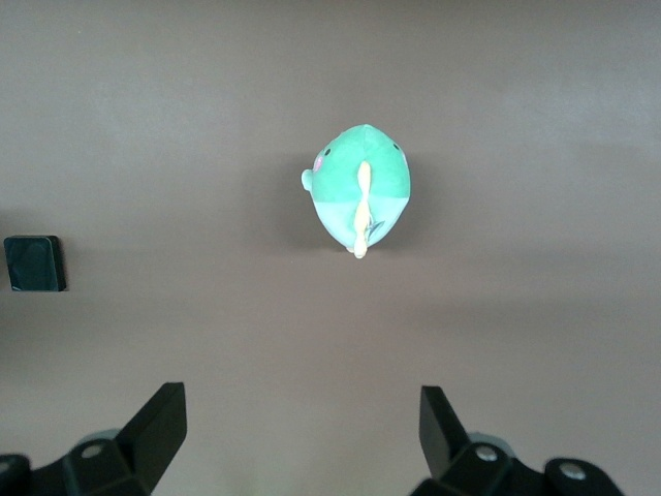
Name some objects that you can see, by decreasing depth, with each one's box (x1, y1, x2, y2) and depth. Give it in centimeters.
1. dark green square box: [4, 236, 66, 291]; 58.5 cm
2. teal plush toy: [302, 124, 410, 258]; 38.3 cm

